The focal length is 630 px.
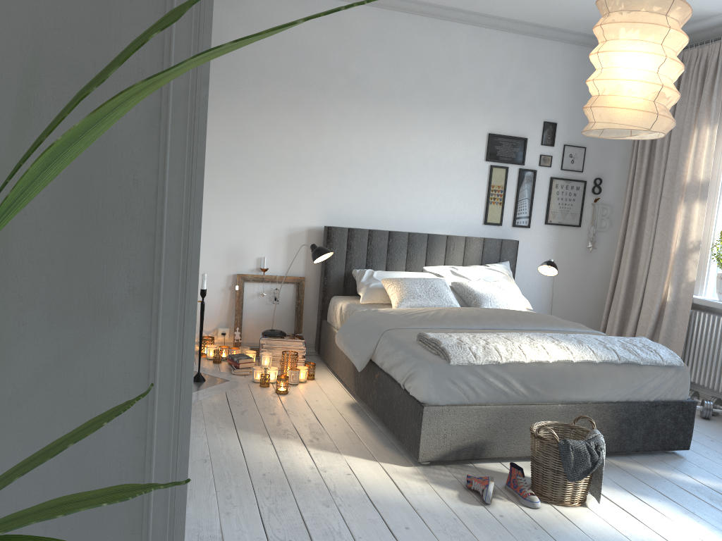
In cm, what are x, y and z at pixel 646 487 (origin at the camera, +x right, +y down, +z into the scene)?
(139, 100, 303)

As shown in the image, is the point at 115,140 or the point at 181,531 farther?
the point at 181,531

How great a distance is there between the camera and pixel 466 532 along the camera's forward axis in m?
2.45

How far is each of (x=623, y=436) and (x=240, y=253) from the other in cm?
293

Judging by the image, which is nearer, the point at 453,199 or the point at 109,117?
the point at 109,117

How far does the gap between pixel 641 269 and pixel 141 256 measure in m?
4.94

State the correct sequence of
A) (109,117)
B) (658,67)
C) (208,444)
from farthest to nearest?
(208,444) → (658,67) → (109,117)

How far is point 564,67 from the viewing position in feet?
17.6

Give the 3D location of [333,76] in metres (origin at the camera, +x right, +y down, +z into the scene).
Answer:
(-0.21, -1.58, 4.80)

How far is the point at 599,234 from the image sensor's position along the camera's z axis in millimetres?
5712

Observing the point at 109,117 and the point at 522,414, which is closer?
the point at 109,117

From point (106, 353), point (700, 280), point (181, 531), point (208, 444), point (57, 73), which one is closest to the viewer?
point (57, 73)

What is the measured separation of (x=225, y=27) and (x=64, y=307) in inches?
158

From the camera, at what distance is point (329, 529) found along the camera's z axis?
2.38 metres

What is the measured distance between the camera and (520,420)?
3127mm

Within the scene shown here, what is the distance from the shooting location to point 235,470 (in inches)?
111

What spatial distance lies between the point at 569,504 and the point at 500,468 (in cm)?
42

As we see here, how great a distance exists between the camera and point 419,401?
9.92ft

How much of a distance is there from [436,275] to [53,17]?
13.4 feet

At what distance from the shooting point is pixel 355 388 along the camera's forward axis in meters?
3.97

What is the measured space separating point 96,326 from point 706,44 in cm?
514

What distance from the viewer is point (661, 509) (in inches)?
110

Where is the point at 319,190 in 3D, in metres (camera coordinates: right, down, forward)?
(-0.33, -0.72, 4.89)
